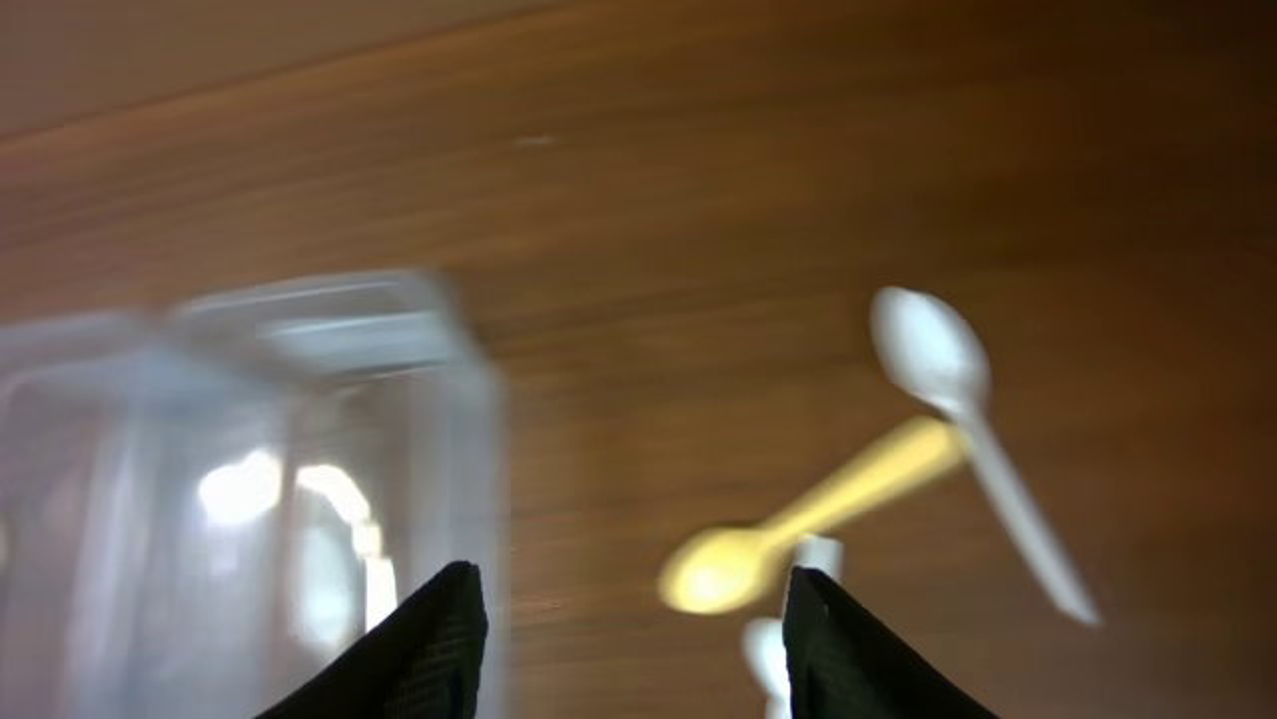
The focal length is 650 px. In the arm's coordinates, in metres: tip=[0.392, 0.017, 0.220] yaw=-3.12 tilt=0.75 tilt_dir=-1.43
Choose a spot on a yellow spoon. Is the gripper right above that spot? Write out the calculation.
Yellow spoon: at (721, 570)
Where the gripper would land: (685, 579)
Offset right in the image ≈ 0.017 m
Offset up in the image ≈ 0.004 m
Image right, in the arm's axes = (cos(yaw), sin(yaw)) = (cos(-3.12), sin(-3.12)) = (-1.000, -0.022)
Image up, in the arm's axes = (-sin(yaw), cos(yaw)) = (0.022, -1.000)
Move = offset right × image right + offset up × image up = 0.017 × (-1.000, -0.022) + 0.004 × (0.022, -1.000) = (-0.017, -0.004) m
Target = tip + move = (0.392, 0.017) + (-0.017, -0.004) = (0.375, 0.013) m
Distance to move = √((-0.017)² + (-0.004)²) = 0.017 m
Lined up (within 0.02 m)? 0.017 < 0.02, so yes
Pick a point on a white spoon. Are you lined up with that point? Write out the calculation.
White spoon: at (924, 338)
Where the gripper would land: (685, 579)
Offset right in the image ≈ 0.121 m
Offset up in the image ≈ 0.113 m
Image right, in the arm's axes = (cos(yaw), sin(yaw)) = (cos(-3.12), sin(-3.12)) = (-1.000, -0.022)
Image up, in the arm's axes = (-sin(yaw), cos(yaw)) = (0.022, -1.000)
Move = offset right × image right + offset up × image up = 0.121 × (-1.000, -0.022) + 0.113 × (0.022, -1.000) = (-0.119, -0.116) m
Target = tip + move = (0.392, 0.017) + (-0.119, -0.116) = (0.273, -0.099) m
Distance to move = √((-0.119)² + (-0.116)²) = 0.166 m
Lined up (within 0.02 m)? 0.166 ≥ 0.02, so no
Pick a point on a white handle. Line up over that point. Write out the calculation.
White handle: at (1026, 526)
Where the gripper would land: (685, 579)
Offset right in the image ≈ 0.160 m
Offset up in the image ≈ 0.024 m
Image right, in the arm's axes = (cos(yaw), sin(yaw)) = (cos(-3.12), sin(-3.12)) = (-1.000, -0.022)
Image up, in the arm's axes = (-sin(yaw), cos(yaw)) = (0.022, -1.000)
Move = offset right × image right + offset up × image up = 0.160 × (-1.000, -0.022) + 0.024 × (0.022, -1.000) = (-0.159, -0.028) m
Target = tip + move = (0.392, 0.017) + (-0.159, -0.028) = (0.233, -0.011) m
Distance to move = √((-0.159)² + (-0.028)²) = 0.161 m
Lined up to begin with (within 0.02 m)? 0.161 ≥ 0.02, so no
